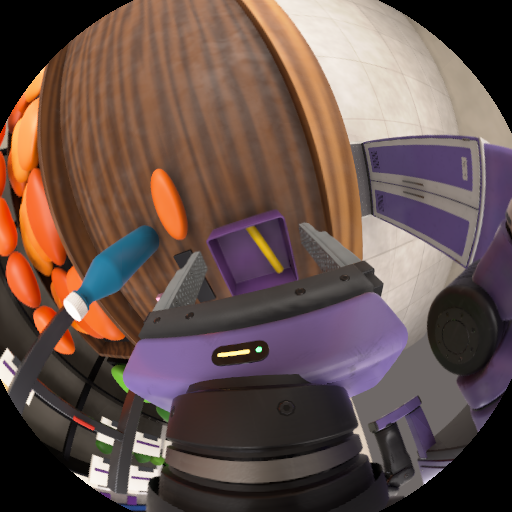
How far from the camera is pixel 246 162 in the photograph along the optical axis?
24.3cm

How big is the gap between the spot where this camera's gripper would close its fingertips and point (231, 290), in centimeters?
13.2

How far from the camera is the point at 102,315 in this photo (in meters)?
0.280

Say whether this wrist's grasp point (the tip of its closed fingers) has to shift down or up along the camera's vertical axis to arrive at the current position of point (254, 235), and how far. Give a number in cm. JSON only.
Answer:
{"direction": "up", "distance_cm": 2.4}

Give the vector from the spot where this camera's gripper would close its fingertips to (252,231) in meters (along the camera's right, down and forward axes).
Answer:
(0.000, -0.030, 0.090)

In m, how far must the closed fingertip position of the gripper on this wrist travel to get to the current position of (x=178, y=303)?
0.099

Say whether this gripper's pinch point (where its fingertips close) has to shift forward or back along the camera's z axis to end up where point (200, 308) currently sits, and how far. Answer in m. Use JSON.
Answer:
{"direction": "back", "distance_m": 0.111}

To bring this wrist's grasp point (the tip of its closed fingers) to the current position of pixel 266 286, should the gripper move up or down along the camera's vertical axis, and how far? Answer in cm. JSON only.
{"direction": "down", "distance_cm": 6.3}

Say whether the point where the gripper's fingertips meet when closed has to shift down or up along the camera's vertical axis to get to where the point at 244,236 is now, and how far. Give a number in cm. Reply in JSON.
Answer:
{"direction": "up", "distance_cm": 2.4}

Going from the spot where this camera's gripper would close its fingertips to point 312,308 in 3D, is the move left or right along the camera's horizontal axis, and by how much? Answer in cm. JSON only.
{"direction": "right", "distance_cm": 2.6}

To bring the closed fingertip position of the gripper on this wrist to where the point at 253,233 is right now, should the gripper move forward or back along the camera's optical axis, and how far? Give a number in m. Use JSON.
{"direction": "forward", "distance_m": 0.091}

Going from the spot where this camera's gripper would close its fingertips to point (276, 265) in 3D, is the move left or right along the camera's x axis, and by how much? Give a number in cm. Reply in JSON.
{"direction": "right", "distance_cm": 4.2}

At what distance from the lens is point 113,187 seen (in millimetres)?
233

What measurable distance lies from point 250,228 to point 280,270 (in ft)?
0.318

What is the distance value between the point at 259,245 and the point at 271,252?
0.026m

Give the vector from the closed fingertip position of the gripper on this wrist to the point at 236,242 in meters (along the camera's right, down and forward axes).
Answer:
(-0.029, -0.014, 0.113)

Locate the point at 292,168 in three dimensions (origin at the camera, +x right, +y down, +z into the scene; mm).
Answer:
(60, -143, 250)

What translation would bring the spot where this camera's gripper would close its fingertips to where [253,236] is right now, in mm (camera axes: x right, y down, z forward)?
(2, -22, 94)

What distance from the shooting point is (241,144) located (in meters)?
0.229
